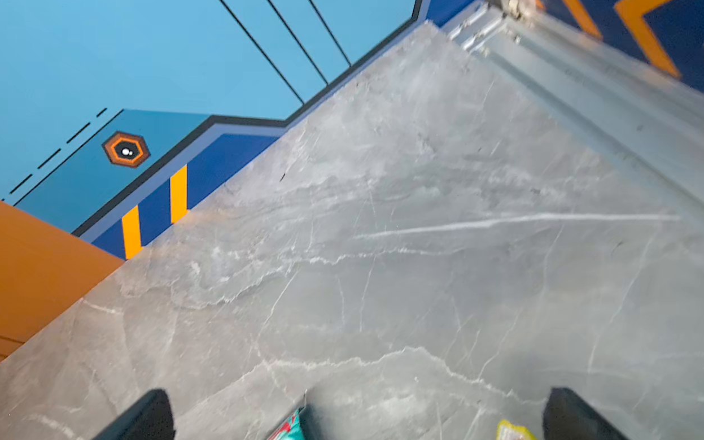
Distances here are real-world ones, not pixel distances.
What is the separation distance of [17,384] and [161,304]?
263mm

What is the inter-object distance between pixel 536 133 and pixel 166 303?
0.418 meters

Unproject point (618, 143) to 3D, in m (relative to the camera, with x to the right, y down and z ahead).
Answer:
(0.194, -0.053, 0.270)

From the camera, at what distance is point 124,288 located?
50.5cm

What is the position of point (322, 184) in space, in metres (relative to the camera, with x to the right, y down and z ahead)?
(-0.032, -0.037, 0.405)

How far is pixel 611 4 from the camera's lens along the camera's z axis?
323 mm

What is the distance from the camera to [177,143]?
17.65 inches

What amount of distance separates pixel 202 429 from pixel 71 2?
1.211 feet

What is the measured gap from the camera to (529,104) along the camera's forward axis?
0.317 metres

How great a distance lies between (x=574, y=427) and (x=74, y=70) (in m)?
0.461

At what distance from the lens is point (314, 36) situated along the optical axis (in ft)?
1.369

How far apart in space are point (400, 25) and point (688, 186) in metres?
0.324

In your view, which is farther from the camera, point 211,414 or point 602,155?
point 211,414

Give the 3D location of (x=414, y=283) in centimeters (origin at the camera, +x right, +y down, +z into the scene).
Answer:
(4.9, 4.5, 29.9)

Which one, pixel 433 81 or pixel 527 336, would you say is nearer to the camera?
pixel 527 336

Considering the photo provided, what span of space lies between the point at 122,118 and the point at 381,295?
0.332 metres

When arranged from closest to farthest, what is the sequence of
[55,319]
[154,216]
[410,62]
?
[410,62], [154,216], [55,319]

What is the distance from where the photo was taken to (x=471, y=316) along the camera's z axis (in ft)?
0.875

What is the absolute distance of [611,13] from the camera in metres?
0.330

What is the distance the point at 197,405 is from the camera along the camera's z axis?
1.164 ft

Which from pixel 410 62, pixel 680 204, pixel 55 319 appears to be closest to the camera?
pixel 680 204

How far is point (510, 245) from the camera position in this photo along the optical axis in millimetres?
274

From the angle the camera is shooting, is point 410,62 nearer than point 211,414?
No
